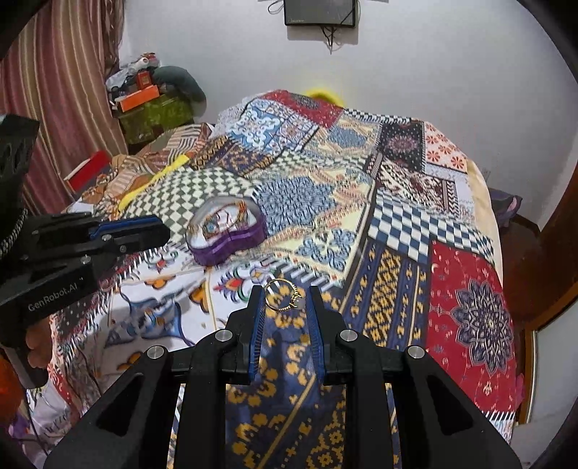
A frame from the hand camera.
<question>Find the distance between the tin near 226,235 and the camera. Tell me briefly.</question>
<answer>Roughly 25.1cm.</answer>
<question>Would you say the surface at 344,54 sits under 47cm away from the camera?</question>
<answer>No.</answer>
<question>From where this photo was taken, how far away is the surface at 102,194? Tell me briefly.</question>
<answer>Estimated at 66.7cm.</answer>
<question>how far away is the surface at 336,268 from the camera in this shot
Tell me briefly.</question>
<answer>Somewhere near 20.8cm.</answer>
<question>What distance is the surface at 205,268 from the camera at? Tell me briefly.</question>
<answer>Somewhere near 25.9cm.</answer>
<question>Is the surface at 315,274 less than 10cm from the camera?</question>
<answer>No.</answer>
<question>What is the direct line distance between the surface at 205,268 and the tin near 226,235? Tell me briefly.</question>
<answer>Looks like 5.1cm.</answer>
